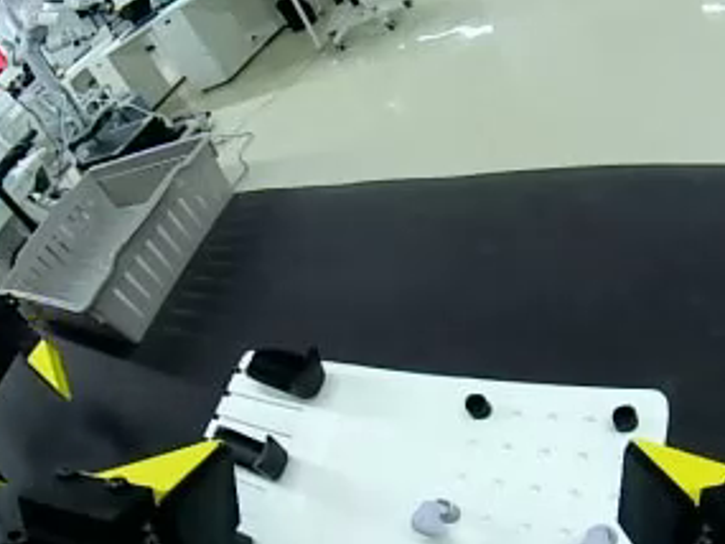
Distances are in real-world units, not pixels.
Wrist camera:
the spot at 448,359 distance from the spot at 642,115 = 157.1 centimetres
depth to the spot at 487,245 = 36.8 centimetres
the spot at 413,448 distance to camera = 28.8 centimetres
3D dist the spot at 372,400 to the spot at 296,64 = 336.3 centimetres
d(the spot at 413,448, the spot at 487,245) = 15.4 centimetres
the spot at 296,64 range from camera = 333.5 centimetres
